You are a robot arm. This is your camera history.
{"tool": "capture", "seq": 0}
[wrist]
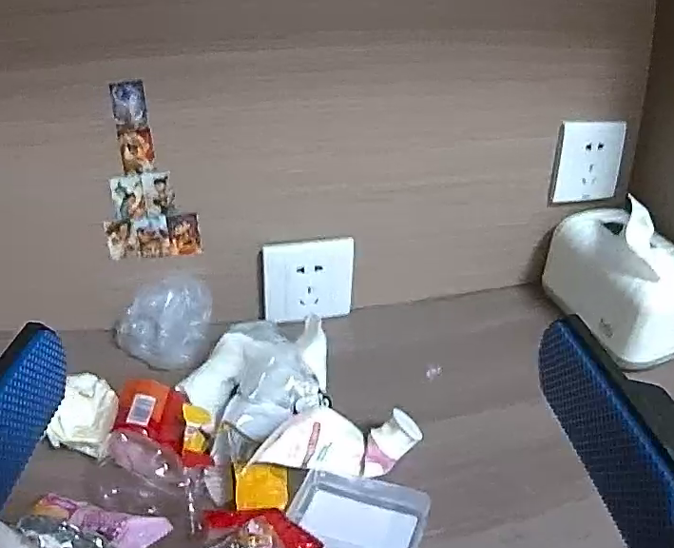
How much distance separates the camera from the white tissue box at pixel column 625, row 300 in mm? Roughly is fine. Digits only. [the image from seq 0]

479

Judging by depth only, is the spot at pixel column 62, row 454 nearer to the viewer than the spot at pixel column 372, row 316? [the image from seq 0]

Yes.

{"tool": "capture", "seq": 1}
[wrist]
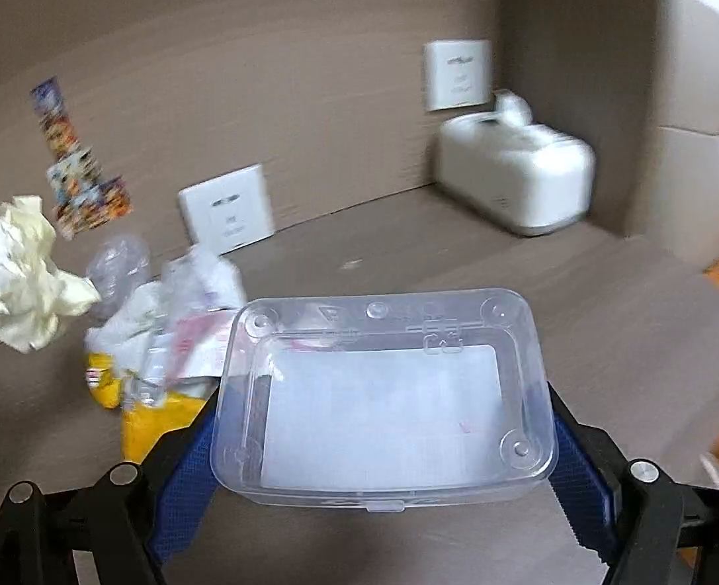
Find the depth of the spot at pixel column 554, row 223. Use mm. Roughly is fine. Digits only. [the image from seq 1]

382

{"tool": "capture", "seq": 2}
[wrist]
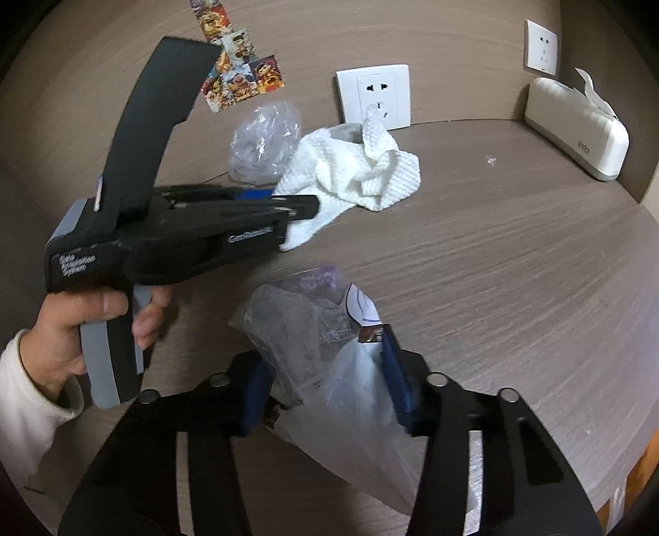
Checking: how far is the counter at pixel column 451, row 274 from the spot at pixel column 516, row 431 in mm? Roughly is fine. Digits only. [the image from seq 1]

283

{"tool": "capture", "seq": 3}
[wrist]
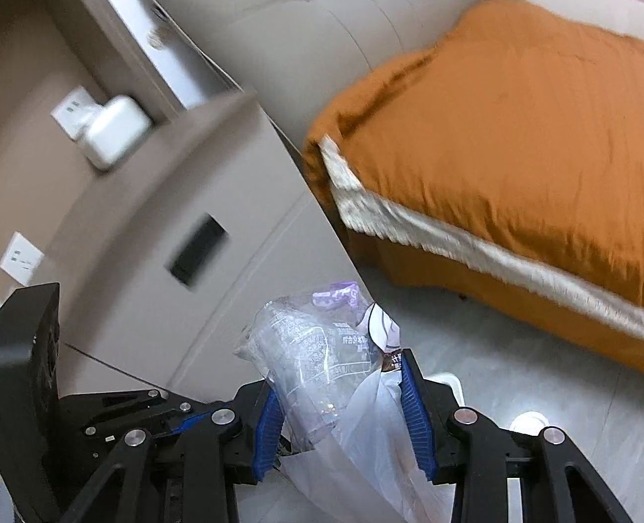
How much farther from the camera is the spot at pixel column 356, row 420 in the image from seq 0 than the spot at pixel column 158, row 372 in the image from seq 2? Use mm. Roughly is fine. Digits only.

318

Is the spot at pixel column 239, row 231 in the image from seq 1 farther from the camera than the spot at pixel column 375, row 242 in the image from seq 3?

No.

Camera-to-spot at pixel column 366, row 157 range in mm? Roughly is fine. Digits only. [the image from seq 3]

567

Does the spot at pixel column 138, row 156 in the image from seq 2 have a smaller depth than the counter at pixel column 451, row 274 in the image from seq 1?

Yes.

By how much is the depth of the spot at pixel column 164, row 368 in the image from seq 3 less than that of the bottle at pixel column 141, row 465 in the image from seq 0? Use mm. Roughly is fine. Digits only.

68

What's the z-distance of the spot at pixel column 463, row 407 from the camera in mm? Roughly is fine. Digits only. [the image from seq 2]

62

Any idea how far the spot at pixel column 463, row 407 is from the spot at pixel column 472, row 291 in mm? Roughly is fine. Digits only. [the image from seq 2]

91

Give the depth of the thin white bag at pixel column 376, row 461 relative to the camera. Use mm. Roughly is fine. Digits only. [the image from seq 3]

79

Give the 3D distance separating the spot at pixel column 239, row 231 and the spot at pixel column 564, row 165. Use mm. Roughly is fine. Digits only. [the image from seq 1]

342

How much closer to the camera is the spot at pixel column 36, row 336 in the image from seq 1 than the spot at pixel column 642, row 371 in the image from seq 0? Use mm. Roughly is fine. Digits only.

344

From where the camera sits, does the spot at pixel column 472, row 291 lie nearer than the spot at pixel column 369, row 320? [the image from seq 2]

No.

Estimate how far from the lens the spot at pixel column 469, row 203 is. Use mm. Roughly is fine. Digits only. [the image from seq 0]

552

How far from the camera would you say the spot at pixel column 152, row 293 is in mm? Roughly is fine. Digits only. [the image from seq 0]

490

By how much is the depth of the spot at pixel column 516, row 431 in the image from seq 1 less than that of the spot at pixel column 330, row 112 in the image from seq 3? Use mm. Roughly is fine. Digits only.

477

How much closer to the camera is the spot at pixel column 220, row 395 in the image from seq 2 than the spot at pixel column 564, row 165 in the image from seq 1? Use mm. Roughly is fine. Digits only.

278

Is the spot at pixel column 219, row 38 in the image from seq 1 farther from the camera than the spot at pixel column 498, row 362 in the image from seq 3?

No.

